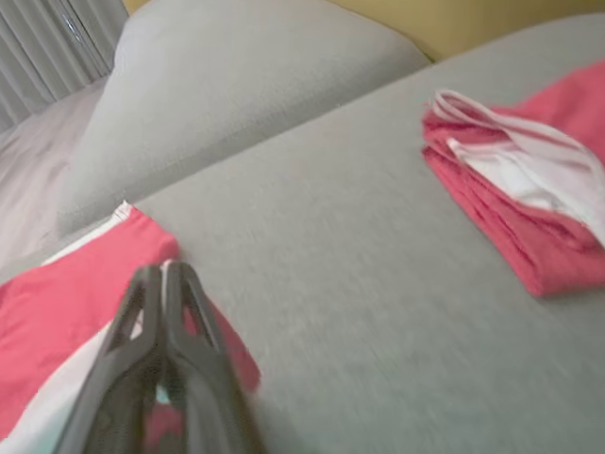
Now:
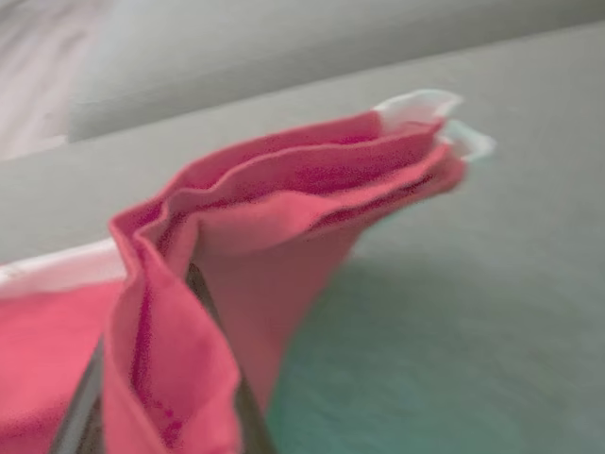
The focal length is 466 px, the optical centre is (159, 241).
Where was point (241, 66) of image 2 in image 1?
[171, 163]
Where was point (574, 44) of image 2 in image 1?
[350, 108]
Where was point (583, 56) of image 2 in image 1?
[348, 115]
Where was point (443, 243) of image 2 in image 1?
[252, 228]
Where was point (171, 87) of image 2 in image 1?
[127, 187]
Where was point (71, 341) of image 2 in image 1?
[69, 318]
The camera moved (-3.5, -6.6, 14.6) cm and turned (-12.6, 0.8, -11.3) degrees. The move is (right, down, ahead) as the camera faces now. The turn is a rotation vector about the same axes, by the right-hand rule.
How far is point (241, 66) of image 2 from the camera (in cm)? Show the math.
Match in image 1: (171, 163)
Lens distortion: small
Without the rotation = (171, 163) rotated by (12.6, -0.8, 11.3) degrees = (192, 56)
Shift in x = 192 − 241 = -49 px
Pixels from centre = 192 − 159 = 33 px
Depth = (focal length × move right − pixels from centre × move ahead) / shift = (466 × (-3.5) − 33 × 14.6) / (-49) = (-1631 − 481.8) / (-49) = -2112.8 / (-49) = 43.1 cm
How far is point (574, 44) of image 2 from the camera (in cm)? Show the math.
Match in image 1: (350, 108)
Lens distortion: too large to triangulate
Depth by eye ≈ 25.8 cm
